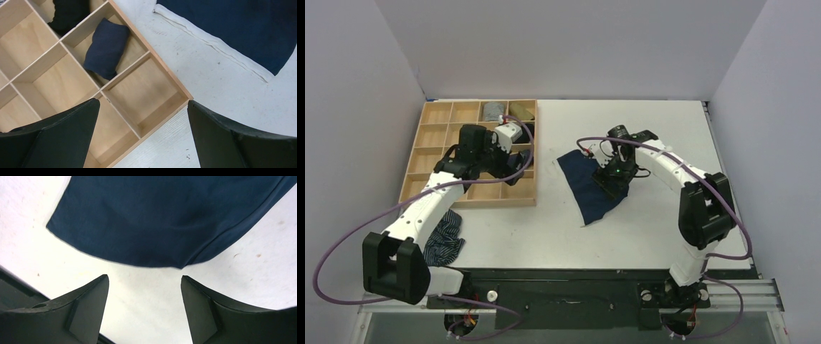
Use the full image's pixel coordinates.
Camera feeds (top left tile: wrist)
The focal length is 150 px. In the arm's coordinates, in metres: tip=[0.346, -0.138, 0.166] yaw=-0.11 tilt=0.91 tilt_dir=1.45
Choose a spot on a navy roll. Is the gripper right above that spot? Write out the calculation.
Navy roll: at (105, 47)
Where the gripper would land: (145, 96)
Error right in the picture ≈ -0.067 m
Error up in the picture ≈ 0.084 m
Picture right, in the arm's axes = (cos(yaw), sin(yaw)) = (cos(-0.11), sin(-0.11)) = (0.994, -0.110)
Picture up, in the arm's axes = (-sin(yaw), cos(yaw)) = (0.110, 0.994)
Move = error right * picture right + error up * picture up = -0.067 * (0.994, -0.110) + 0.084 * (0.110, 0.994) = (-0.057, 0.091) m
Target = tip + move = (0.346, -0.138) + (-0.057, 0.091) = (0.289, -0.047) m
Distance to move = sqrt((-0.057)^2 + 0.091^2) = 0.107 m
Lined up (within 0.02 m)? 0.107 >= 0.02, so no
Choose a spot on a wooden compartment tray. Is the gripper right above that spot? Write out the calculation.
Wooden compartment tray: at (175, 84)
Where the gripper would land: (145, 96)
Error right in the picture ≈ 0.055 m
Error up in the picture ≈ 0.023 m
Picture right, in the arm's axes = (cos(yaw), sin(yaw)) = (cos(-0.11), sin(-0.11)) = (0.994, -0.110)
Picture up, in the arm's axes = (-sin(yaw), cos(yaw)) = (0.110, 0.994)
Move = error right * picture right + error up * picture up = 0.055 * (0.994, -0.110) + 0.023 * (0.110, 0.994) = (0.057, 0.017) m
Target = tip + move = (0.346, -0.138) + (0.057, 0.017) = (0.403, -0.121) m
Distance to move = sqrt(0.057^2 + 0.017^2) = 0.059 m
Lined up (within 0.02 m)? 0.059 >= 0.02, so no
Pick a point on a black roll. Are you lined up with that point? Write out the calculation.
Black roll: at (68, 12)
Where the gripper would land: (145, 96)
Error right in the picture ≈ -0.140 m
Error up in the picture ≈ 0.153 m
Picture right, in the arm's axes = (cos(yaw), sin(yaw)) = (cos(-0.11), sin(-0.11)) = (0.994, -0.110)
Picture up, in the arm's axes = (-sin(yaw), cos(yaw)) = (0.110, 0.994)
Move = error right * picture right + error up * picture up = -0.140 * (0.994, -0.110) + 0.153 * (0.110, 0.994) = (-0.122, 0.167) m
Target = tip + move = (0.346, -0.138) + (-0.122, 0.167) = (0.224, 0.029) m
Distance to move = sqrt((-0.122)^2 + 0.167^2) = 0.207 m
Lined up (within 0.02 m)? 0.207 >= 0.02, so no
